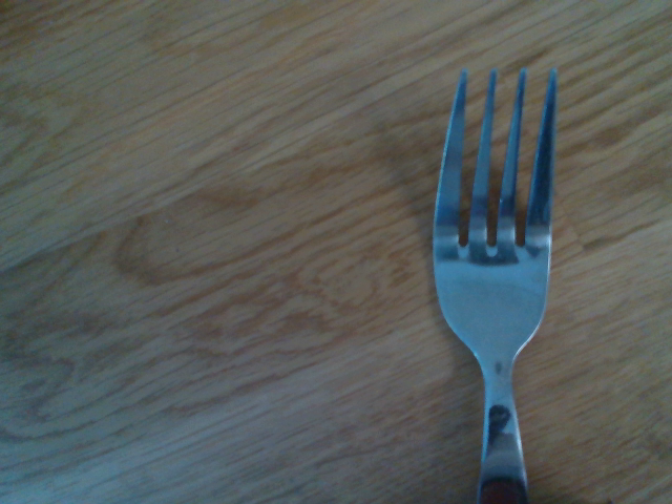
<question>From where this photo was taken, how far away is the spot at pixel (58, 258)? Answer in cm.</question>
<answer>15.6 cm</answer>
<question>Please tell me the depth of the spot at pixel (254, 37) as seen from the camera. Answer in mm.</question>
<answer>162 mm</answer>
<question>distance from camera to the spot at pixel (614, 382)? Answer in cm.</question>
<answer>14.8 cm</answer>
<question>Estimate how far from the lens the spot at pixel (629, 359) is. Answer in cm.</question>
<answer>14.9 cm</answer>
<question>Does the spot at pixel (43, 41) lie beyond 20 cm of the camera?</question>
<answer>no</answer>
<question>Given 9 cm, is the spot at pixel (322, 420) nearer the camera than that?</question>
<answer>no</answer>
